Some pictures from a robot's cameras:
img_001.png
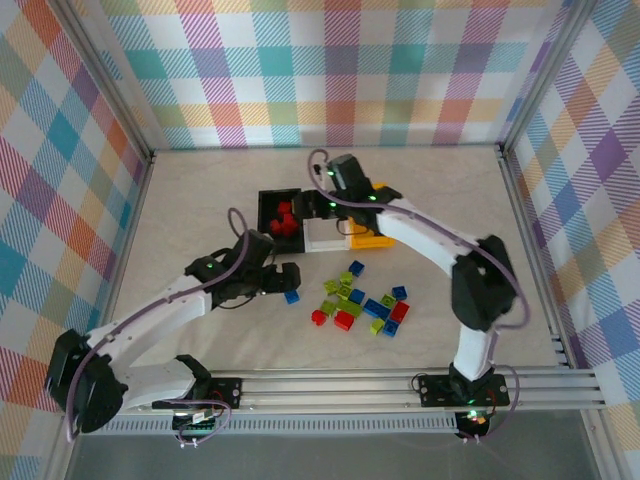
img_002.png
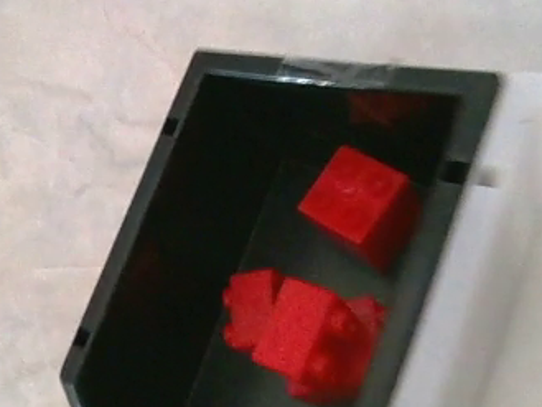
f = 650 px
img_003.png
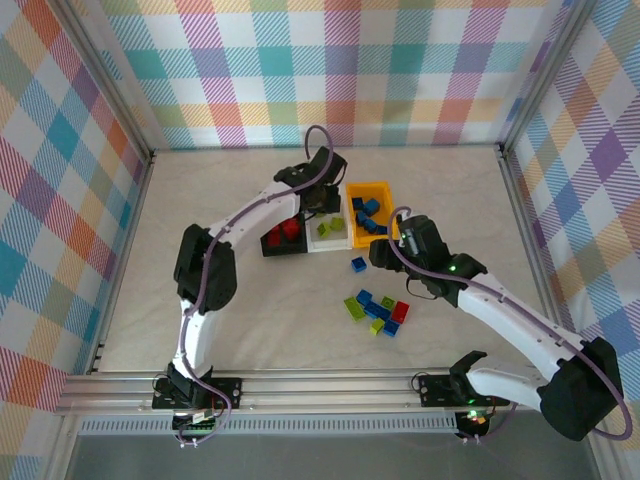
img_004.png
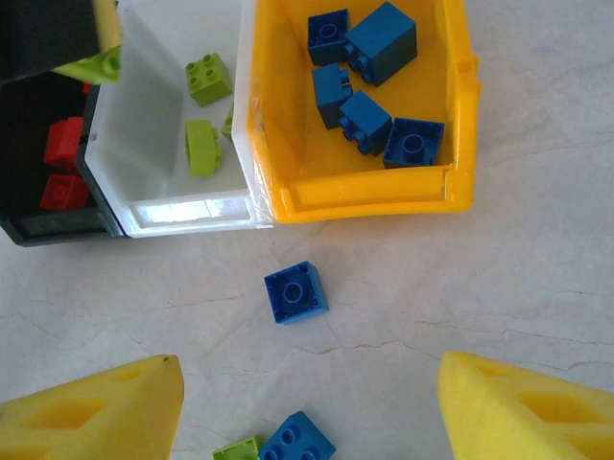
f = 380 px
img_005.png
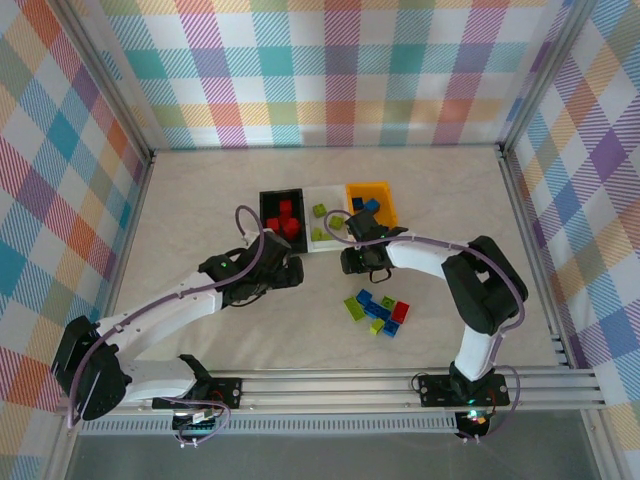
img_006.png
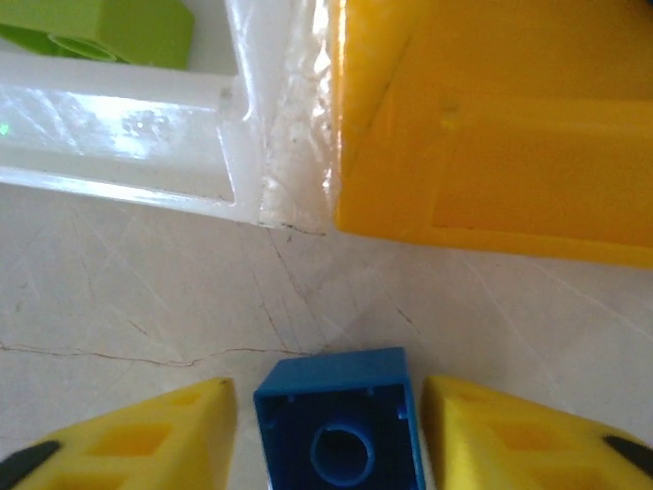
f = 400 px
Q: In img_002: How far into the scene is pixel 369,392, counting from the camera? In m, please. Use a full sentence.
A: Along the camera's viewing axis, pixel 369,392 is 0.185 meters out.
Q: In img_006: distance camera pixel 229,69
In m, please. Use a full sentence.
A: The camera sees pixel 229,69 at a depth of 0.101 meters.
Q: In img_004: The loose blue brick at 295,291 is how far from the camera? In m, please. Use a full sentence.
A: The z-distance from the camera to the loose blue brick at 295,291 is 0.241 meters.
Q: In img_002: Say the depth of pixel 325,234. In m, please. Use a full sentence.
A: The distance between the lens and pixel 325,234 is 0.297 meters.
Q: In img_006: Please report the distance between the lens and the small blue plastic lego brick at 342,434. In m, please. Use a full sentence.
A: The distance between the camera and the small blue plastic lego brick at 342,434 comes out to 0.083 meters.
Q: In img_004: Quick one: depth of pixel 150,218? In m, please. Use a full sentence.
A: Looking through the camera, pixel 150,218 is about 0.272 meters away.
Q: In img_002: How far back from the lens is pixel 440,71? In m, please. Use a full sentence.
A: The camera is separated from pixel 440,71 by 0.218 meters.
